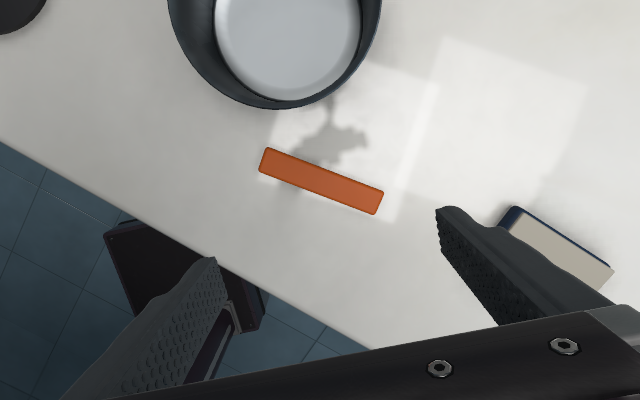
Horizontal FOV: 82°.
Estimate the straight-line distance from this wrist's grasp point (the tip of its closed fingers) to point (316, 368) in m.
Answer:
0.11

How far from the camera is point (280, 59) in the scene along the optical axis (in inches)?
14.68

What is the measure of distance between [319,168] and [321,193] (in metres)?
0.03

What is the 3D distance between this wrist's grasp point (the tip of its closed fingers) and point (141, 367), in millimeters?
96

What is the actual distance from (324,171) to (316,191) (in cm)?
2.4

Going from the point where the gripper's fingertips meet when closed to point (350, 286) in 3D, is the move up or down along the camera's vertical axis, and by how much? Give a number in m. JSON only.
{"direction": "down", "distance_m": 0.076}

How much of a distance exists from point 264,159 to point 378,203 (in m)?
0.13

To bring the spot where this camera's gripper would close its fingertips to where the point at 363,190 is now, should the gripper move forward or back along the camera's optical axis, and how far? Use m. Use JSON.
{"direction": "forward", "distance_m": 0.217}

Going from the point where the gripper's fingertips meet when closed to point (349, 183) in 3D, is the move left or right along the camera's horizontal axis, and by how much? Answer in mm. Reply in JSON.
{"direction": "right", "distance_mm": 28}

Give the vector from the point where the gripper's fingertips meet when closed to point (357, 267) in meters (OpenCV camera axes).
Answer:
(0.040, 0.052, 0.248)

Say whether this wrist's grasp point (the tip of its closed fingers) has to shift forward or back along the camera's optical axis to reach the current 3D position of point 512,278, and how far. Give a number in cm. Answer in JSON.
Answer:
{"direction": "back", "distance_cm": 8.0}

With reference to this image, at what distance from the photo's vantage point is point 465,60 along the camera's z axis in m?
0.37

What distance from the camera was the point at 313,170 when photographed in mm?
396

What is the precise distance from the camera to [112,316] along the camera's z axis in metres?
1.47

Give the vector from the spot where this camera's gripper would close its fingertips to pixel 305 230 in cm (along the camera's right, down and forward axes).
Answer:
(-2.1, 0.8, 23.8)

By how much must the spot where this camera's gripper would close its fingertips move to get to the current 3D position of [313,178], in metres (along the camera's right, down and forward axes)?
(-0.011, -0.051, 0.215)

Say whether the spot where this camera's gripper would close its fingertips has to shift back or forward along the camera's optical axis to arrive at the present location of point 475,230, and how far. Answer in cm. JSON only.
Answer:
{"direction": "back", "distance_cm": 4.5}

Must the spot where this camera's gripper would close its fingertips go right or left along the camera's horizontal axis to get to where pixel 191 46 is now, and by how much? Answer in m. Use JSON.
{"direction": "left", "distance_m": 0.106}

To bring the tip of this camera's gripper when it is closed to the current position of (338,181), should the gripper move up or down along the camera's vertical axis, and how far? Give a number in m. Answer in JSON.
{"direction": "up", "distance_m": 0.048}

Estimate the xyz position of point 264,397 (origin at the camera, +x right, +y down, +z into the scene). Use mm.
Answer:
(-10, 35, 65)
